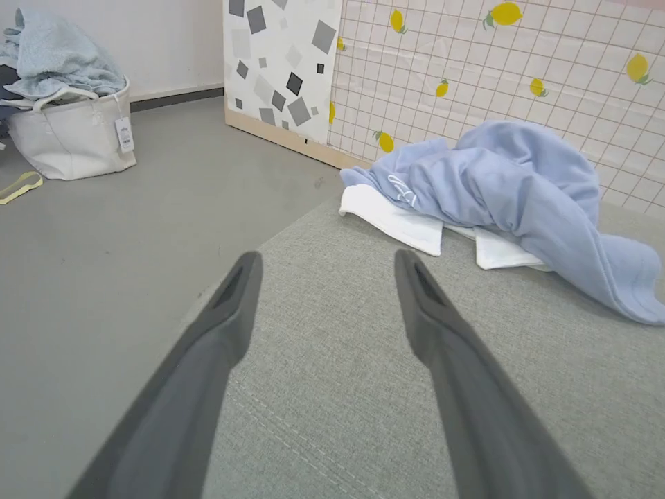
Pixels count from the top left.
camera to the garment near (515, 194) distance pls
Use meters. 0.275 meters
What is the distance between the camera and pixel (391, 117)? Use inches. 40.7 inches
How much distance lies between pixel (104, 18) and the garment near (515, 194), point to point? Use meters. 1.614 meters
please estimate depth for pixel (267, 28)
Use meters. 1.114 meters
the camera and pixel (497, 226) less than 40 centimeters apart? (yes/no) yes
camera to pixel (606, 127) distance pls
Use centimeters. 77.5 centimeters
